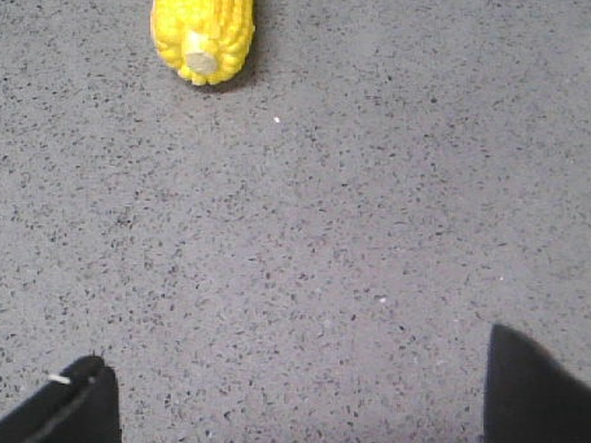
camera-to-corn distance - 31 cm
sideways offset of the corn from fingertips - left: 5 cm
